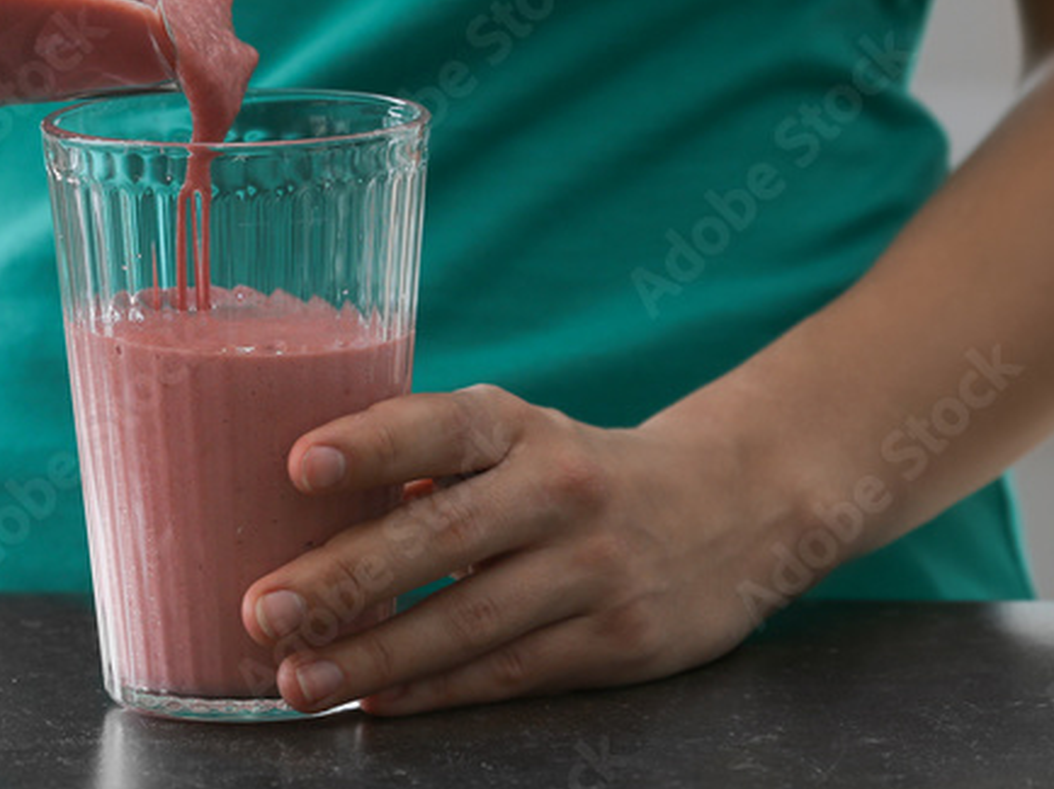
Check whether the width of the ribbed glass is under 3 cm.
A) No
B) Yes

A

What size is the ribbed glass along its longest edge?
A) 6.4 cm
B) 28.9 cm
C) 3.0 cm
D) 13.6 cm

D

